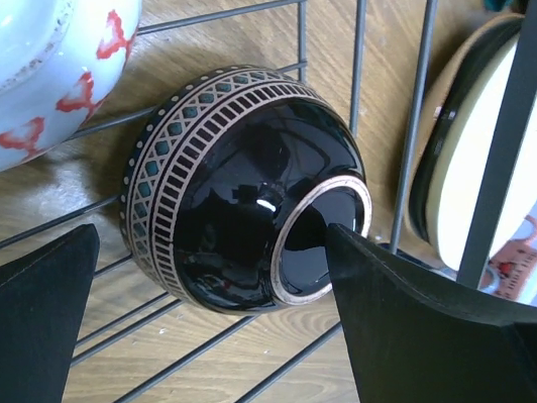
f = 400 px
Must the end effector translate rightward to align with the bowl located at (244, 165)? (Y/N)

Y

What's the distance from my viewpoint to the bowl located at (244, 165)?

0.131 m

